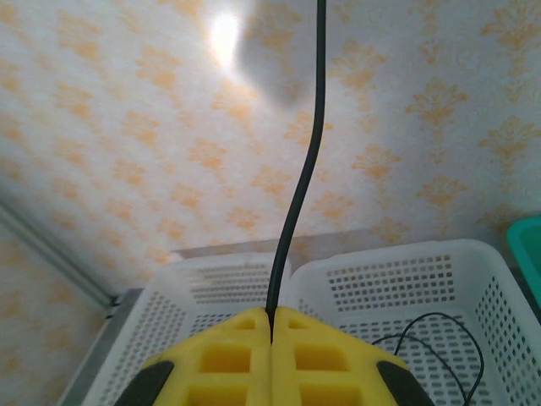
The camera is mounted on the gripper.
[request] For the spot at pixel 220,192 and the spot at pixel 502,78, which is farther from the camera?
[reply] The spot at pixel 220,192 sits farther back.
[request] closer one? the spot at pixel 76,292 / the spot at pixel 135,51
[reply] The spot at pixel 135,51, by the look of it.
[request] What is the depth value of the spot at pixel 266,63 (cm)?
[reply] It's 35.2 centimeters away.
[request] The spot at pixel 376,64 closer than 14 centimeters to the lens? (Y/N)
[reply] N.
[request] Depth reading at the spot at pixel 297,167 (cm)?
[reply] Maybe 43.6 centimeters.
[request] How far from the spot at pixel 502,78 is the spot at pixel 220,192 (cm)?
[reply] 36.7 centimeters
